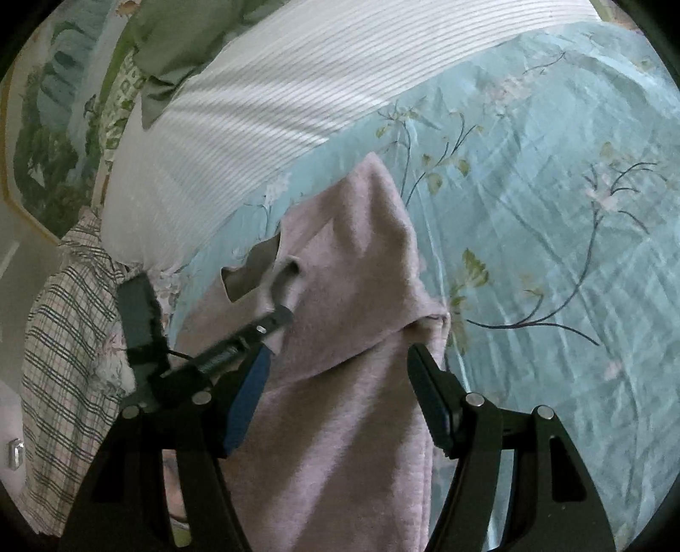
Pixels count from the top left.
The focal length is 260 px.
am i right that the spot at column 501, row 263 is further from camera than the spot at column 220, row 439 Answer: yes
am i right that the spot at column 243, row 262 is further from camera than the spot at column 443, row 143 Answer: yes
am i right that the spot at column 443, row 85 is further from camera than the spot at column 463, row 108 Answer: yes
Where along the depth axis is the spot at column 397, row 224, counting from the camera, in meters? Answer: 0.22
